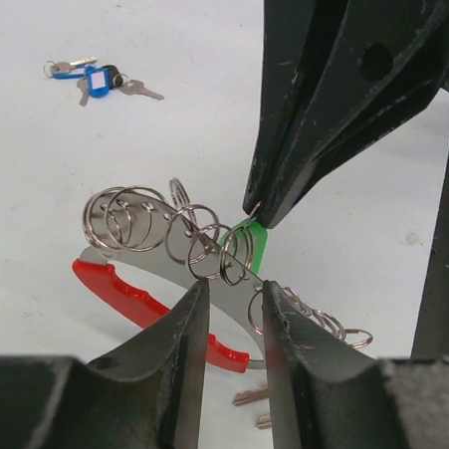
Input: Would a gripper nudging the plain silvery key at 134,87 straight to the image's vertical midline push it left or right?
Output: Right.
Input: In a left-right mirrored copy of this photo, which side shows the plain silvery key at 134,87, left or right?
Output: Right.
